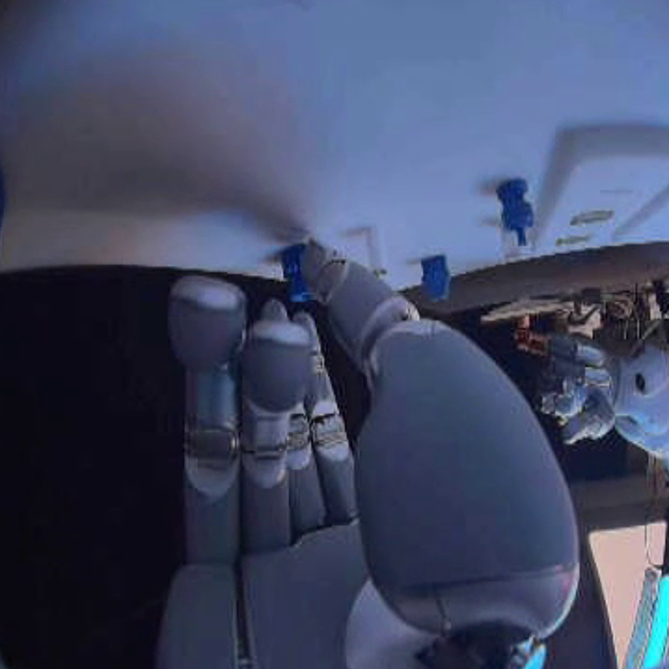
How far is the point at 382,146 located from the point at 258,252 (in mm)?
79

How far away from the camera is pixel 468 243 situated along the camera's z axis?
0.148 m

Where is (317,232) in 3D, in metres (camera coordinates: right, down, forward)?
(-0.008, -0.039, 0.116)

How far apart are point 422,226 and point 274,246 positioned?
2.96 inches

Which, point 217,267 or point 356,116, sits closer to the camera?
point 356,116

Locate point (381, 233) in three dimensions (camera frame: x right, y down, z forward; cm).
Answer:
(2.3, -4.2, 12.5)

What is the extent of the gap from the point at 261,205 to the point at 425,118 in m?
0.059

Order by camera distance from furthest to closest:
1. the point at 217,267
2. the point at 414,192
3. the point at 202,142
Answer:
the point at 217,267
the point at 414,192
the point at 202,142

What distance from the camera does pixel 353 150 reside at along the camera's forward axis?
0.067 meters

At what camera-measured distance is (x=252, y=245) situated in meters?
0.115

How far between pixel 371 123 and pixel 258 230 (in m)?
0.063

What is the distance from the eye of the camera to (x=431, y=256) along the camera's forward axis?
16.9 centimetres

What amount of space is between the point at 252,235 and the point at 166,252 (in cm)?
4.0

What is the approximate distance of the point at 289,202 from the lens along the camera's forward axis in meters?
0.089

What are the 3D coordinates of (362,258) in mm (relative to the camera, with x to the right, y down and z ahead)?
(17, -39, 155)

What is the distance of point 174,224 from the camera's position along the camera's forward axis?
0.268 ft

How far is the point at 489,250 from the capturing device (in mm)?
161

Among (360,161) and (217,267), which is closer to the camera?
(360,161)

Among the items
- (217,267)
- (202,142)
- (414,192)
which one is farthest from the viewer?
(217,267)

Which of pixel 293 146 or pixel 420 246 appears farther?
pixel 420 246

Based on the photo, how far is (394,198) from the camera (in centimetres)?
9.6

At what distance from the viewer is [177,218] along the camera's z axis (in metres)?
0.080
